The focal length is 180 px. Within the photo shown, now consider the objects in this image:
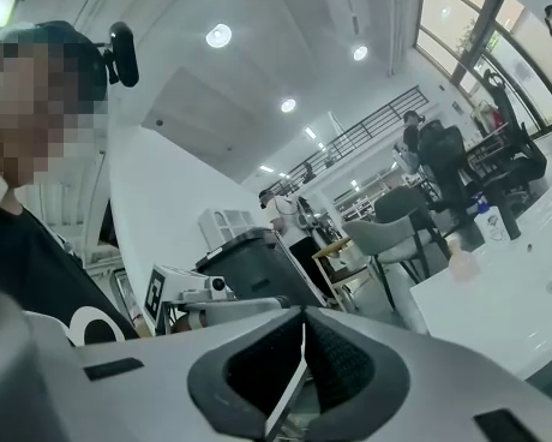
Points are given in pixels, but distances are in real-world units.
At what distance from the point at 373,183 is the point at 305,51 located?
4657mm

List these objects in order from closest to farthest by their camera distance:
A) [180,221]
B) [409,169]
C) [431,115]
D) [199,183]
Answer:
[409,169] < [180,221] < [199,183] < [431,115]

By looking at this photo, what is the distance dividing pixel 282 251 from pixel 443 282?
3.344 ft

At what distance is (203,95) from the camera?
451.9 centimetres

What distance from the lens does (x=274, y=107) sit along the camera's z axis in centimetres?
557.8

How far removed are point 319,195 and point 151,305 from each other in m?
5.90

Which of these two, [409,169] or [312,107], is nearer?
[409,169]

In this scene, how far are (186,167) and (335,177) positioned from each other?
14.600 ft

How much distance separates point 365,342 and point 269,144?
699.5 cm

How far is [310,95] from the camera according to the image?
5.41m

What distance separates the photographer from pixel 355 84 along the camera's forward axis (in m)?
5.12

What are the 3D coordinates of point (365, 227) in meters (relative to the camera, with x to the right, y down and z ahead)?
(0.517, 0.041, 0.968)

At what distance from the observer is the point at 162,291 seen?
0.598 feet

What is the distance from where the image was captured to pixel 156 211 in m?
2.10

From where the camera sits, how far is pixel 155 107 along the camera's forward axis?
161.36 inches

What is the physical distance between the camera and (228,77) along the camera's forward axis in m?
4.36

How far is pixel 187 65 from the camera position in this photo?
3.62 meters

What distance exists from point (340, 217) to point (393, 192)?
4.46m

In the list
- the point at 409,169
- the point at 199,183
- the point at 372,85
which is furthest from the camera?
the point at 372,85

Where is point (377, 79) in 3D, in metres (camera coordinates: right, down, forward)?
(3.547, -5.222, 4.914)

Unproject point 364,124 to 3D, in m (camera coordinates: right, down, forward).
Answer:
(2.981, -3.385, 5.320)

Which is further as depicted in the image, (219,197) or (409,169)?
(219,197)

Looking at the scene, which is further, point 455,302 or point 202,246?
point 202,246
